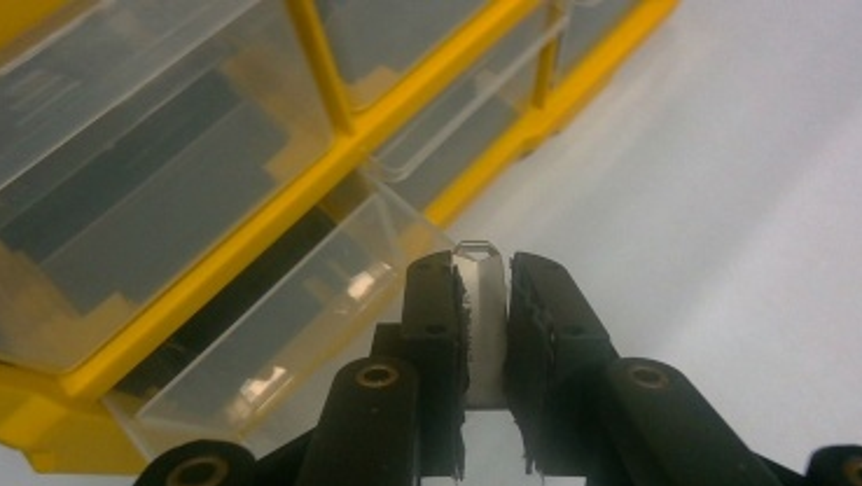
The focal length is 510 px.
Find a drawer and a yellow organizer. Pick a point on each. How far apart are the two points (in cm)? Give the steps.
Drawer: at (120, 146), depth ≈ 12.2 cm
Yellow organizer: at (33, 407), depth ≈ 13.6 cm
Difference in the image plane ≈ 7.4 cm
Depth difference = 13.6 − 12.2 = 1.4 cm
Total distance = √(difference in the image plane² + depth difference²) = √(7.4² + 1.4²) = 7.5 cm
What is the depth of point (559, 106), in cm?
28.6
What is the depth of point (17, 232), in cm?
11.7
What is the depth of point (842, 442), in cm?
23.6
